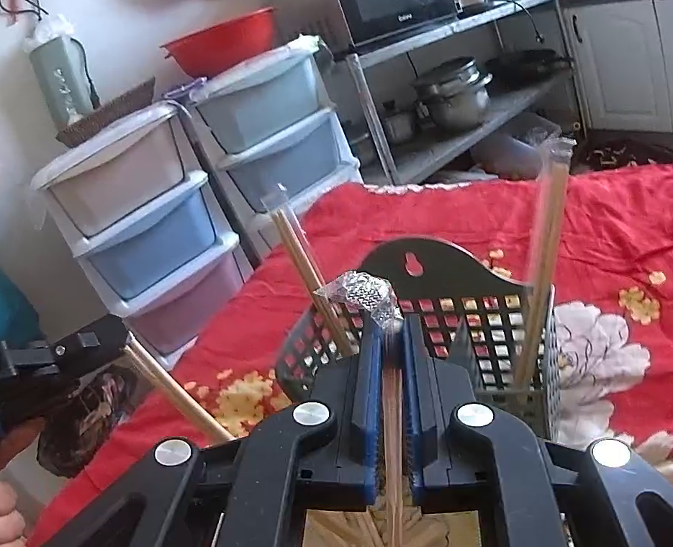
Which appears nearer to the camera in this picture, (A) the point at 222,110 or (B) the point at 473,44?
(A) the point at 222,110

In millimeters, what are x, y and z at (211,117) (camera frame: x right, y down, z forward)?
(-279, -329, 892)

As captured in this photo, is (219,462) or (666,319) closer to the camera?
(219,462)

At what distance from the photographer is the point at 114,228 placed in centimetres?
83.6

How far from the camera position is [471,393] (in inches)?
3.54

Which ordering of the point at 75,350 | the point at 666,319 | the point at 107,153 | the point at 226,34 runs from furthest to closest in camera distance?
the point at 226,34 → the point at 107,153 → the point at 666,319 → the point at 75,350

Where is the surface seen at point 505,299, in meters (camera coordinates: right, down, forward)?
(0.105, 0.018, 0.264)

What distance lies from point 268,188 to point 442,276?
31.40 inches

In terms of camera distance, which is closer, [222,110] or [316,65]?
[222,110]

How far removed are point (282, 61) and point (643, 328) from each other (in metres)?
0.870

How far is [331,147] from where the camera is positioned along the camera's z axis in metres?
1.078

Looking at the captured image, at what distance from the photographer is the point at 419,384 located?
0.298ft

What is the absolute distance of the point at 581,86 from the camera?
1.612 metres

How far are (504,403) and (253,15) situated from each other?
0.963 m

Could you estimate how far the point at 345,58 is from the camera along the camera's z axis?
1.020 metres

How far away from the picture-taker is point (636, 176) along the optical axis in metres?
0.469

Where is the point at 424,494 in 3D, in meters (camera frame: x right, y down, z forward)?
(0.014, 0.040, 0.070)

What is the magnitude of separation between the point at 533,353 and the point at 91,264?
2.936 ft

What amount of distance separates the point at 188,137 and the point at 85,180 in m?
0.258

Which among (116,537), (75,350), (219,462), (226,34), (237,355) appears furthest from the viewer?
(226,34)

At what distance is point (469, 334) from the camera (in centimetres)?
28.8

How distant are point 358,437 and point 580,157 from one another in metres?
1.997

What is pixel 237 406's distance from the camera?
1.458 ft
